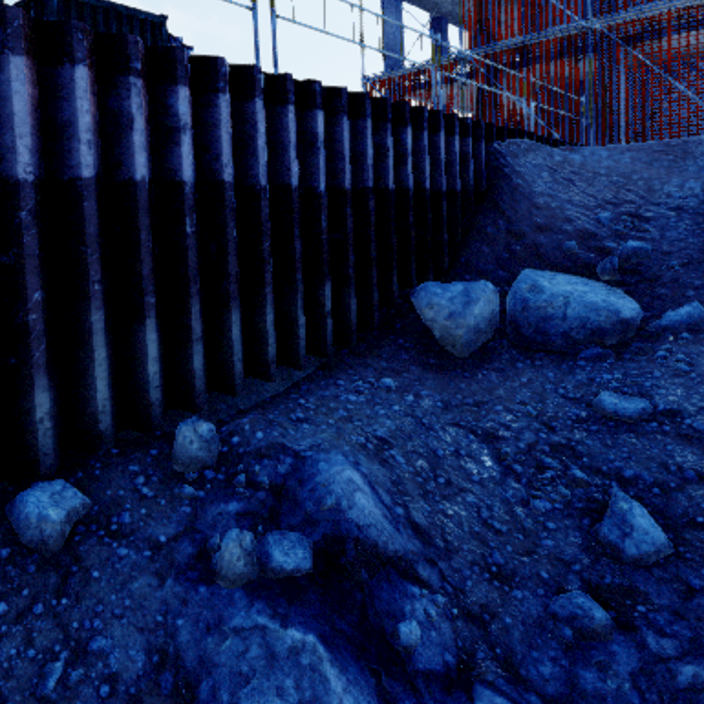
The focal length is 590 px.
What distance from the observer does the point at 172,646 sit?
3.66 metres

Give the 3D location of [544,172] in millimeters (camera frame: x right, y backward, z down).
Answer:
(3402, -10507, -3265)

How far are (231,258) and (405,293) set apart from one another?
3.39m

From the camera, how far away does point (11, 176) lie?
3.90 meters

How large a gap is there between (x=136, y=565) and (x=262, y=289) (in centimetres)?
298

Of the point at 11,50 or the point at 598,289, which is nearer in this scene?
the point at 11,50

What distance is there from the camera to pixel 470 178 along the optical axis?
9756 mm

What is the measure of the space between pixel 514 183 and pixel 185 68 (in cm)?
671

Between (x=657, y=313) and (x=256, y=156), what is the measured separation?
217 inches

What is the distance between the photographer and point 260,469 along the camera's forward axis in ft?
15.8

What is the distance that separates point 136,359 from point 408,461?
8.36ft

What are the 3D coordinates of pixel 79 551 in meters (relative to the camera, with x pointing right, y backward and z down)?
(-1.85, -4.02, 1.31)

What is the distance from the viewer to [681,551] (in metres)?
4.83

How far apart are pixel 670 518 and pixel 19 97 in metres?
5.88

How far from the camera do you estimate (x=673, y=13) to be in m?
16.3

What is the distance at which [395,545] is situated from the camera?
454 cm

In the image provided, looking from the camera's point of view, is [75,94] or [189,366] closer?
[75,94]

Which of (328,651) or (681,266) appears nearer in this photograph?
(328,651)

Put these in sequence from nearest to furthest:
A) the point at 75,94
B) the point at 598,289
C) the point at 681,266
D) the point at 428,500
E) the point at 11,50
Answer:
the point at 11,50 → the point at 75,94 → the point at 428,500 → the point at 598,289 → the point at 681,266

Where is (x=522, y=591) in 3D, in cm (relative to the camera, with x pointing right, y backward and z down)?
(117, -461, 164)

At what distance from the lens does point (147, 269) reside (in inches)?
193

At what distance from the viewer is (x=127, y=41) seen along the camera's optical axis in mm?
4434

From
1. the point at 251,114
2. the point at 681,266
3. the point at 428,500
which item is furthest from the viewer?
the point at 681,266
